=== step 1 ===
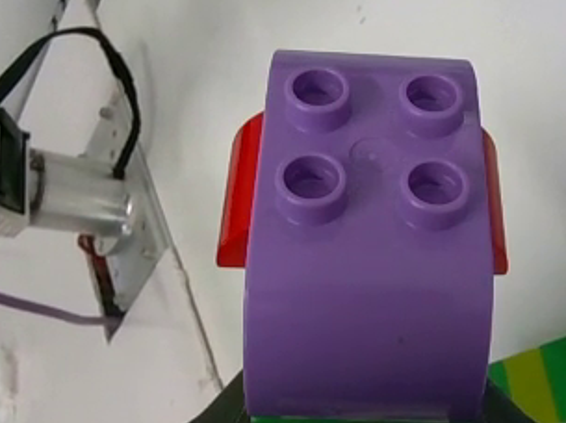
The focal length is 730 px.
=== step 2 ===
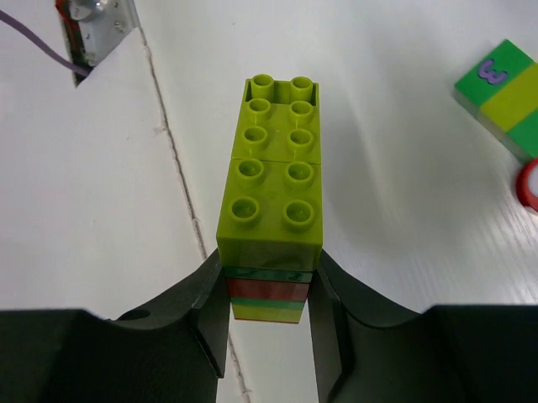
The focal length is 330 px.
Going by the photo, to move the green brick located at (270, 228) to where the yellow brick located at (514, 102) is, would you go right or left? right
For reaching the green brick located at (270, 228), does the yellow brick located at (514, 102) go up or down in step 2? down
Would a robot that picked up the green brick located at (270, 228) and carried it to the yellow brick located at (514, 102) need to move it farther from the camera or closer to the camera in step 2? farther
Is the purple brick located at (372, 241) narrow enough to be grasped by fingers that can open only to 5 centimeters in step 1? yes
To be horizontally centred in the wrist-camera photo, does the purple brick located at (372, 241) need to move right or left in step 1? left
